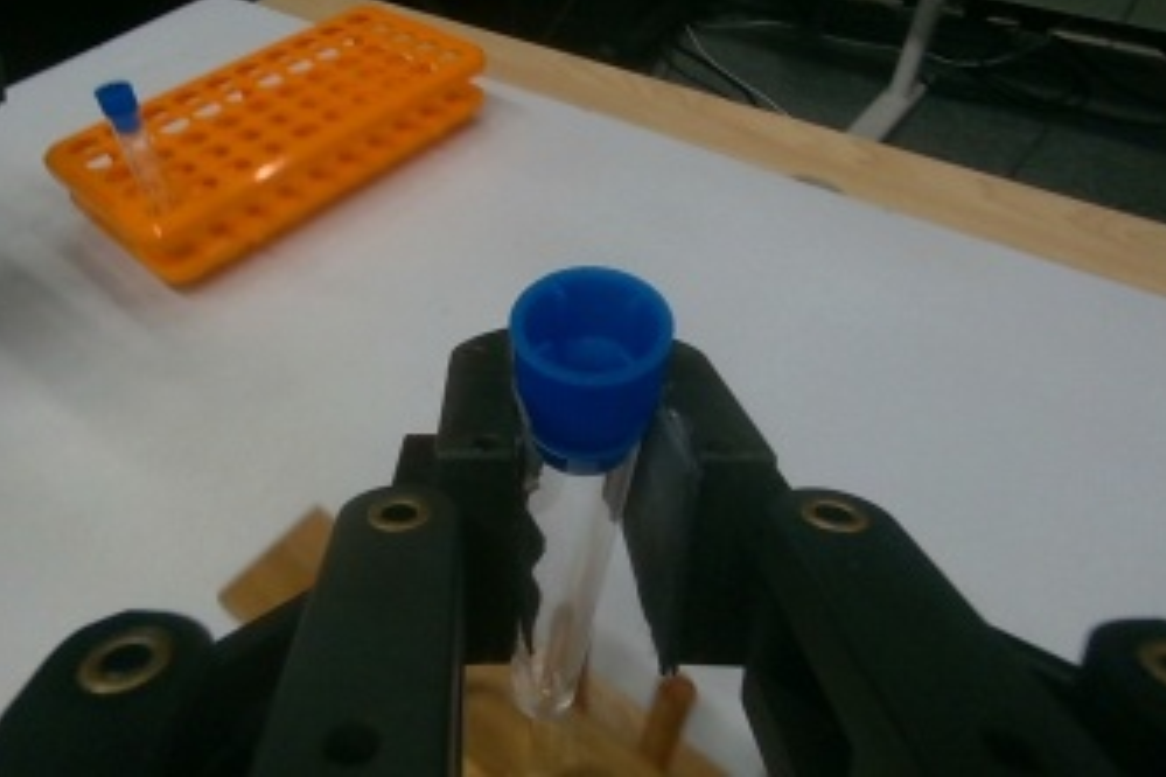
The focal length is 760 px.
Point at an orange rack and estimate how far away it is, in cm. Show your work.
Location: (285, 131)
Edge pixels: (100, 226), (467, 43)
Span in pixels = √((467 - 100)² + (226 - 43)²) = 410 px
Physical span ≈ 24.5 cm
Depth = focal length × physical span / span in pixels = 760 × 24.5 / 410 = 45.4 cm
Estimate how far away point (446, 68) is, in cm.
46.6
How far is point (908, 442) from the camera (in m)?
0.316
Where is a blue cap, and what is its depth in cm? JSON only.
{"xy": [590, 358], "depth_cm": 8.7}
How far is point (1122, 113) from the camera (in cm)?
156.3
